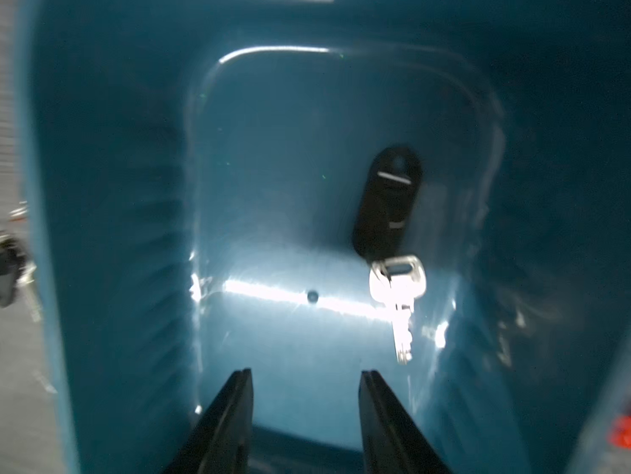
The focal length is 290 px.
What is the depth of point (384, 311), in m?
0.140
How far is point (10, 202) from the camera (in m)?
0.172
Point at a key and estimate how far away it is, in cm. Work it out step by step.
Pixel: (398, 283)
Edges: (394, 257), (407, 361)
Size in the image = sqrt((407 - 394)^2 + (361 - 257)^2) = 105 px
True size ≈ 5.2 cm
Distance = focal length * true size / size in the image = 290 * 5.2 / 105 = 14.4 cm
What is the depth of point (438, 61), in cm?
10.6
